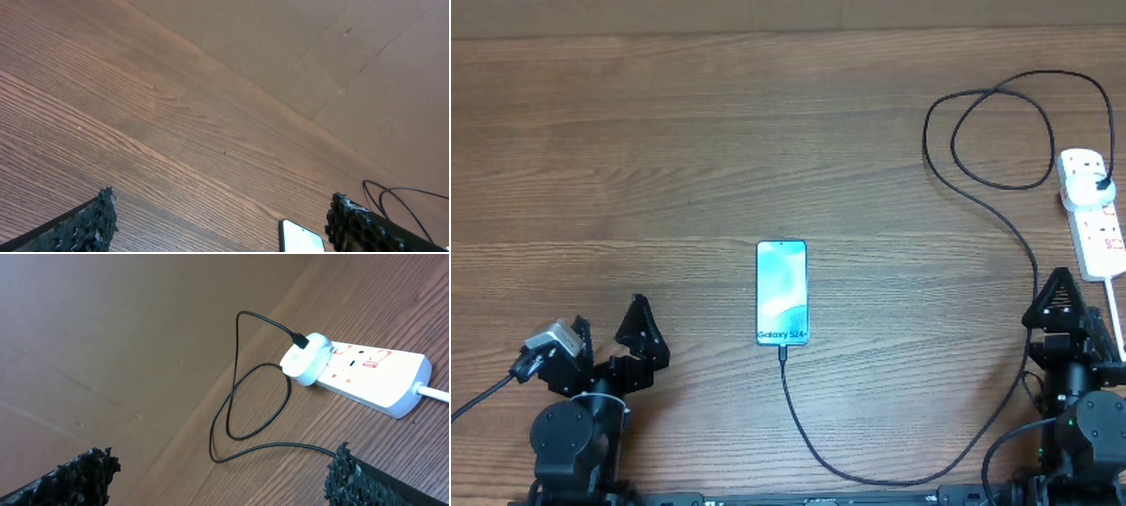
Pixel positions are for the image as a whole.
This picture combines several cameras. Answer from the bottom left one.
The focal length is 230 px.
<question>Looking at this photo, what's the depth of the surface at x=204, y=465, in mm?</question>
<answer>Approximately 445 millimetres</answer>
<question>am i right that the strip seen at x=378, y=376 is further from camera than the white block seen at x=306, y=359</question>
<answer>No</answer>
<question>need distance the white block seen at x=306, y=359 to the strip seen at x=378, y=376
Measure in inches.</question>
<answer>Approximately 3.4 inches</answer>
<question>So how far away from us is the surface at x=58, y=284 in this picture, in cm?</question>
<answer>Approximately 50.5 centimetres</answer>
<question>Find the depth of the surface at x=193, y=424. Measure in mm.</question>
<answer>Approximately 606 millimetres</answer>
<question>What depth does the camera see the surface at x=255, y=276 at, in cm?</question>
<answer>Approximately 60.8 centimetres</answer>
